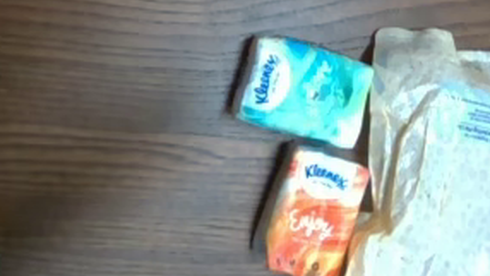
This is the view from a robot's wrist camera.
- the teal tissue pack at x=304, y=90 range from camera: 328 millimetres
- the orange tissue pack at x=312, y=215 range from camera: 332 millimetres
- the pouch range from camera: 339 millimetres
